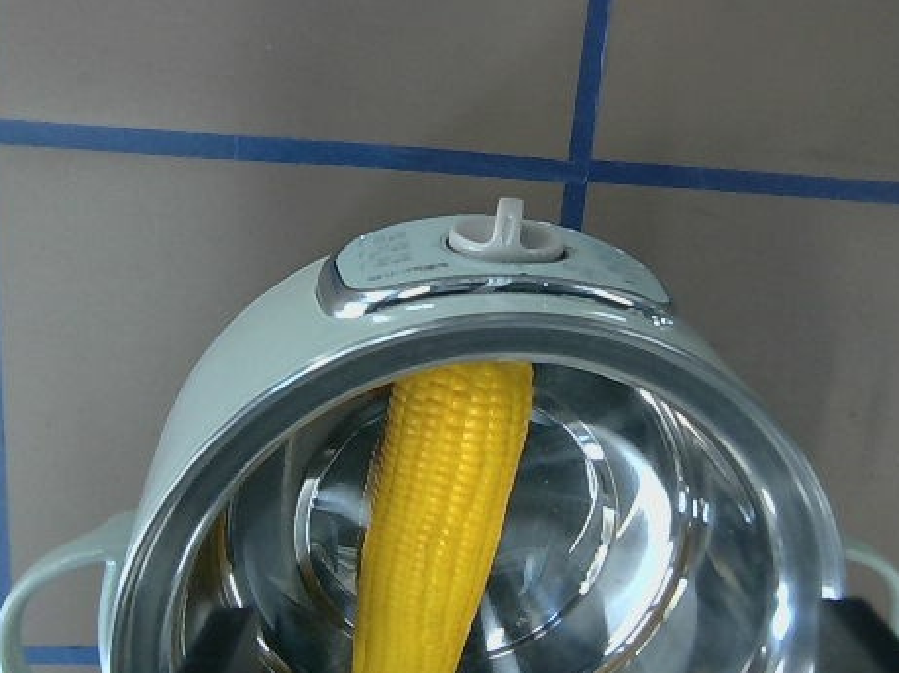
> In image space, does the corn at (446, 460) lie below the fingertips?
no
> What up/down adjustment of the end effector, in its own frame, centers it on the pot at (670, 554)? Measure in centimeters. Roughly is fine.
7 cm down
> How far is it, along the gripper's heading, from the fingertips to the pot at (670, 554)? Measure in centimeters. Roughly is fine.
approximately 21 cm
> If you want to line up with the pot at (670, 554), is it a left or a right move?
right
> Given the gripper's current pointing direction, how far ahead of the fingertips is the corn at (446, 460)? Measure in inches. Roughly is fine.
approximately 6 in
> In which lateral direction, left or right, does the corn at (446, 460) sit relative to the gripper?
left
